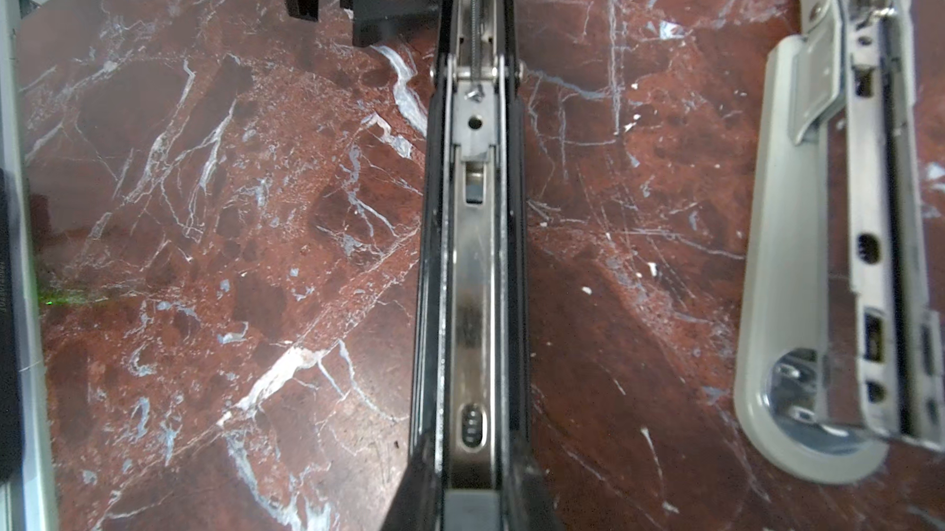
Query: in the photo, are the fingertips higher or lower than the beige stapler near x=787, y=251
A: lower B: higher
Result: A
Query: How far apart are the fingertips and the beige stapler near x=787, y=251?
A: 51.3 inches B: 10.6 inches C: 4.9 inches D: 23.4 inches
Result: C
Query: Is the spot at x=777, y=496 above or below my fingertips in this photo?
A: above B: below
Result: B
